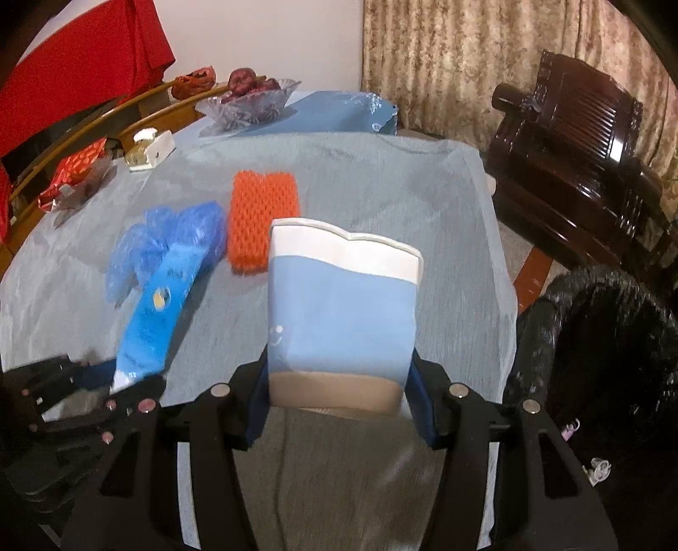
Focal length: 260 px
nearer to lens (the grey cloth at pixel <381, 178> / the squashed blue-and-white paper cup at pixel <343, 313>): squashed blue-and-white paper cup
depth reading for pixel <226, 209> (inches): 10.7
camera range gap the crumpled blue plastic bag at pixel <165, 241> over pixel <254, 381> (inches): 4.2
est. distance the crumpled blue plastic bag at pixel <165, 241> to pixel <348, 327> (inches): 7.4
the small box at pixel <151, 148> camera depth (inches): 15.5
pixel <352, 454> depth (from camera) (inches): 4.6
